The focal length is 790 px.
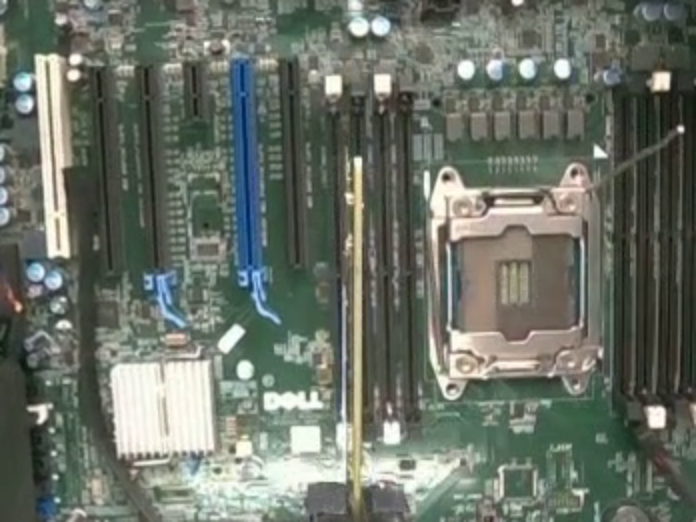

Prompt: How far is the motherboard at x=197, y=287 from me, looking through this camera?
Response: Close to 35.2 cm.

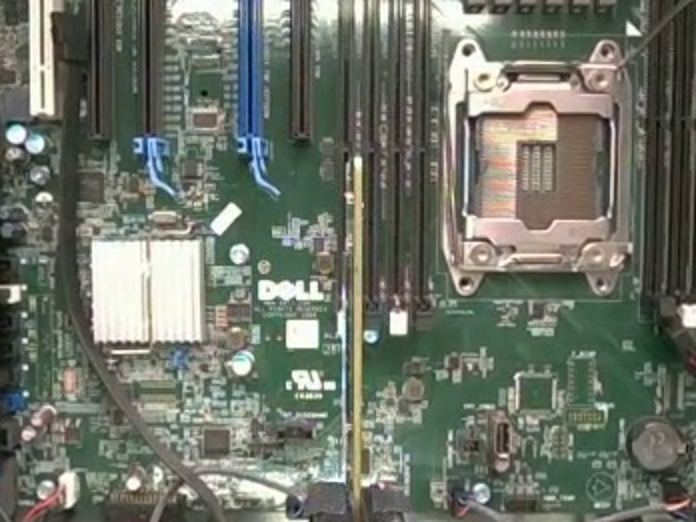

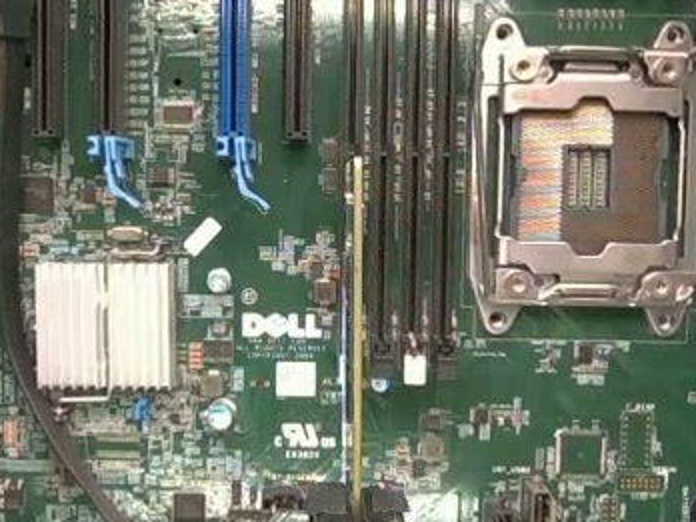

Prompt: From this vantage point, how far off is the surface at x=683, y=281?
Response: The surface at x=683, y=281 sits about 26.4 cm away.

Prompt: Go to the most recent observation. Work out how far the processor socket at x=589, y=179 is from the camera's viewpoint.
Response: I'd estimate 26.4 cm.

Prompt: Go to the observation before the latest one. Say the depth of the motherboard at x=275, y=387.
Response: Somewhere near 32.8 cm.

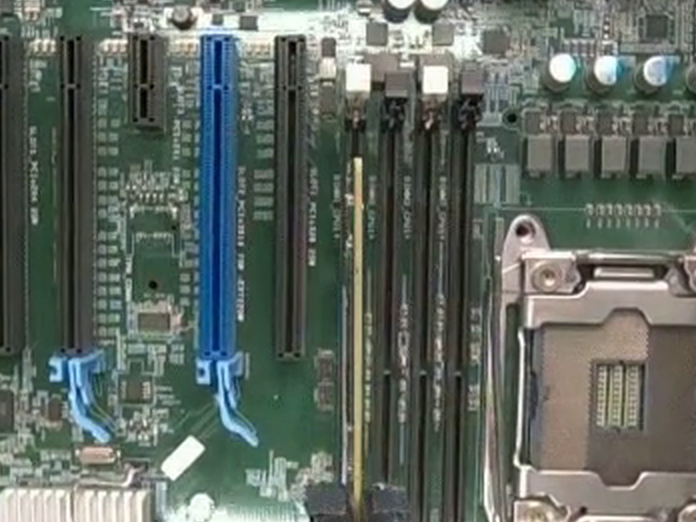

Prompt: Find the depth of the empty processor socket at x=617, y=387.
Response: Roughly 23.2 cm.

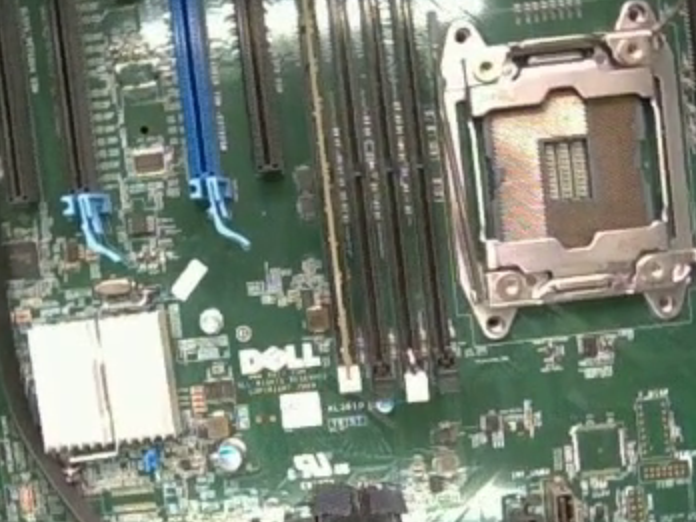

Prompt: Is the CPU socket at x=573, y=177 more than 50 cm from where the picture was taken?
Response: No.

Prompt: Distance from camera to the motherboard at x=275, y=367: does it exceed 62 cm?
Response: No.

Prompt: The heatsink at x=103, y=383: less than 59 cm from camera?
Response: Yes.

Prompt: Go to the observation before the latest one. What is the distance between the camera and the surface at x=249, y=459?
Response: It's roughly 23.1 cm from the lens.

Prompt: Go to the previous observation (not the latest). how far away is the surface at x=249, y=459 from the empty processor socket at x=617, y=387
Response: 11.0 cm

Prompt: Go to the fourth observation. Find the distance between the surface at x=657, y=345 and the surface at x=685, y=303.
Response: approx 1.4 cm

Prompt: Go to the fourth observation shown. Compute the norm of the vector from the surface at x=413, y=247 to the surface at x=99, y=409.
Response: They're about 10.4 cm apart.

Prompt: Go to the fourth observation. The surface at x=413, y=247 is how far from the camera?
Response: The depth is 22.8 cm.

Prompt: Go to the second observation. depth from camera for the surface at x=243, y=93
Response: Roughly 31.5 cm.

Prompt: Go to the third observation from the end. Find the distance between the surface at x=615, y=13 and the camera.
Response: 26.3 cm from the camera.

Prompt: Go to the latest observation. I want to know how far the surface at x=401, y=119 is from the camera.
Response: I'd say 25.9 cm.

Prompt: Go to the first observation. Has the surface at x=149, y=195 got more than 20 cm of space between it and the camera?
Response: Yes.

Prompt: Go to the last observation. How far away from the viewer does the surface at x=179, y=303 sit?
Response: Close to 26.2 cm.

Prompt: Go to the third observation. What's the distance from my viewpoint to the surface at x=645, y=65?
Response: 26.1 cm, roughly.

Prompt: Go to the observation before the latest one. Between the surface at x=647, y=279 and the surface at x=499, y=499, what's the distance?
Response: Just about 7.7 cm.

